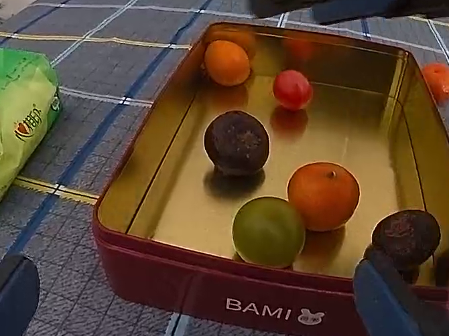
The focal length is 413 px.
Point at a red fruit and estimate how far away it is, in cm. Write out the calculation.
Location: (292, 88)
Endpoints: (292, 68), (292, 111)
Apparent size = 111 - 68 = 43 px
True size ~ 3.3 cm
Distance from the camera = focal length * true size / apparent size = 413 * 3.3 / 43 = 31.7 cm
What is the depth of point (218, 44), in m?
0.336
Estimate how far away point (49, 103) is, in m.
0.292
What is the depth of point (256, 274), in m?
0.153
